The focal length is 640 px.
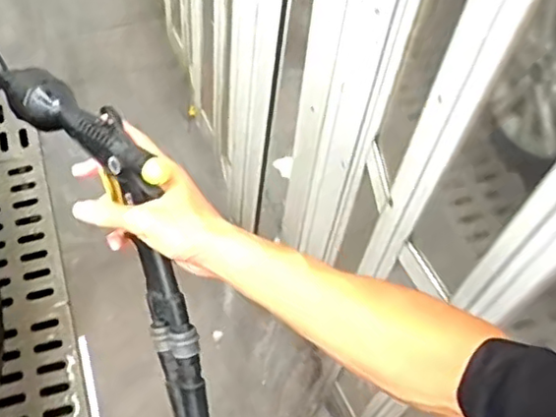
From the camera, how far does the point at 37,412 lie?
1462 mm

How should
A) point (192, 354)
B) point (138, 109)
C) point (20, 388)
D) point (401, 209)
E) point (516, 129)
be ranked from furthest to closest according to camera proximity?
1. point (138, 109)
2. point (516, 129)
3. point (20, 388)
4. point (401, 209)
5. point (192, 354)

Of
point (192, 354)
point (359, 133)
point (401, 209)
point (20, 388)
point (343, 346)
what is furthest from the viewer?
point (20, 388)

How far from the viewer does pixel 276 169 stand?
1.882 m

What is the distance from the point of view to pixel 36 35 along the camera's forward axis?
7.512ft

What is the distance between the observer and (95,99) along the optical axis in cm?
230.3

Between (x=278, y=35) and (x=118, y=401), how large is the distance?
0.974m

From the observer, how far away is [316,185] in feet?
4.073

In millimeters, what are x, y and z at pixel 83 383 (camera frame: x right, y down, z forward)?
(-487, 436, 1522)

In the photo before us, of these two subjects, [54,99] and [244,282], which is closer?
[244,282]

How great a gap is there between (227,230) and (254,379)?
1.118m

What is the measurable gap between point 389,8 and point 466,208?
1047mm

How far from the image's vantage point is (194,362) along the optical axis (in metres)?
0.556

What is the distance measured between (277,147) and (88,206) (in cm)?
131.7

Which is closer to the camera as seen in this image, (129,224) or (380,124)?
(129,224)

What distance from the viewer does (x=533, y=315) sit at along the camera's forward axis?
569 millimetres

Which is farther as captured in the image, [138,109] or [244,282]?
[138,109]

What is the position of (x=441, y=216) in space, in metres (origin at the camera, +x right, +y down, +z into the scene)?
(0.449, 0.027, 1.826)

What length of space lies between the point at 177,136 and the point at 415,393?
1.786 metres

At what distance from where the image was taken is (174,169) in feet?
1.724

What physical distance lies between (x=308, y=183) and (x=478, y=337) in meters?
0.833

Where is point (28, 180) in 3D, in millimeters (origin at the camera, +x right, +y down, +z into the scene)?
(-726, -82, 1793)

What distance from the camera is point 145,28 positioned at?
212.8 cm
